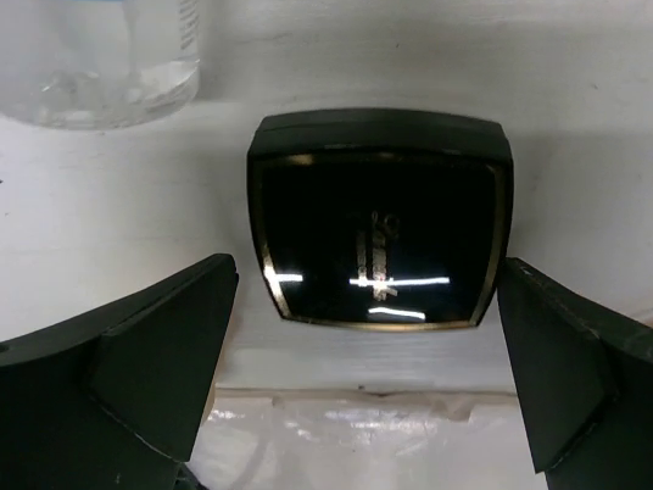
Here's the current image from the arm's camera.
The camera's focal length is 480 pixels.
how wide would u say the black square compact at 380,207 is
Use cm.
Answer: 6.5
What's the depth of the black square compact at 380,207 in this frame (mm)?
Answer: 116
